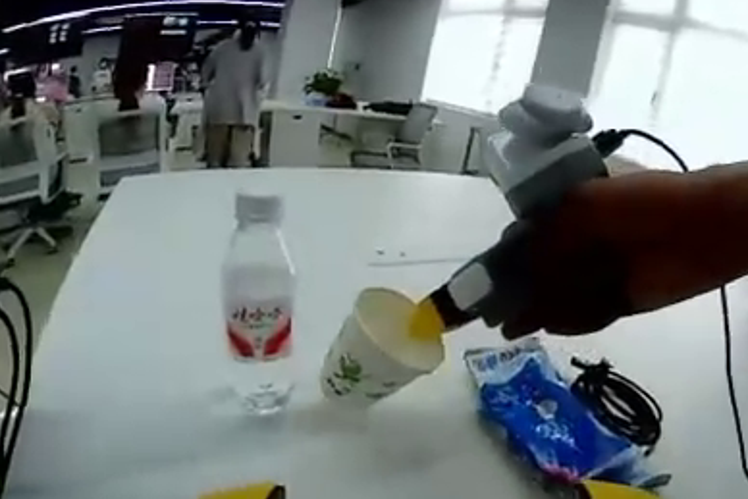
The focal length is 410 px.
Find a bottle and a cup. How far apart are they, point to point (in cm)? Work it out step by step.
Bottle: pixel (259, 276), depth ≈ 24.1 cm
Cup: pixel (371, 361), depth ≈ 26.6 cm
Gap across the image ≈ 8.8 cm
Depth gap = 26.6 - 24.1 = 2.5 cm
Total distance = sqrt(gap across the image^2 + depth gap^2) = sqrt(8.8^2 + 2.5^2) = 9.1 cm
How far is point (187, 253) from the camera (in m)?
0.507
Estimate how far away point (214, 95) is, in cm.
217.3
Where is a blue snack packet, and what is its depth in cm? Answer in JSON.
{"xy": [534, 409], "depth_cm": 34.2}
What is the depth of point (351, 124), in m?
3.587
